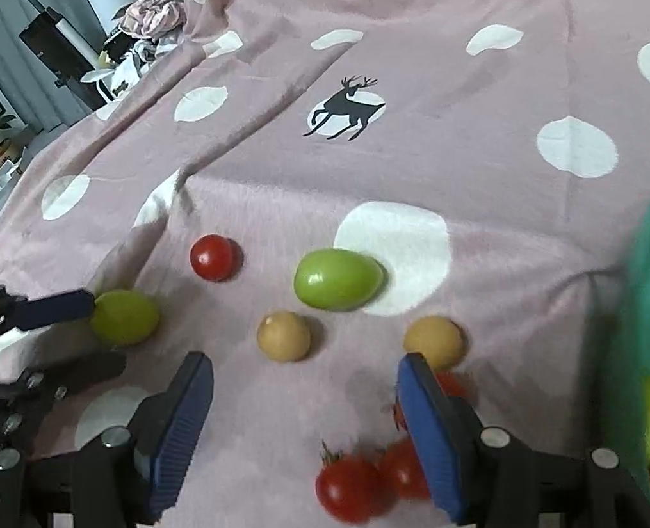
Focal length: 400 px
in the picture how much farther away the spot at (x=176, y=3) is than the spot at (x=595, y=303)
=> 433 mm behind.
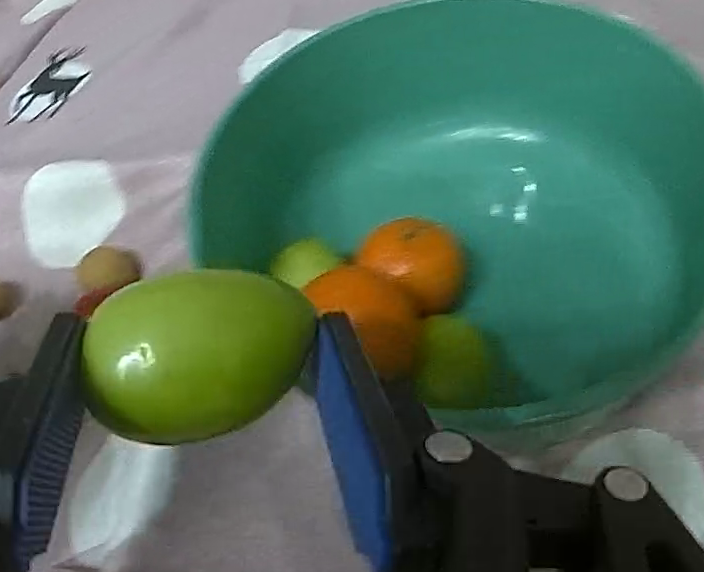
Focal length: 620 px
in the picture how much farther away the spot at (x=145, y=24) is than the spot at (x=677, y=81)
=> 248 mm behind.
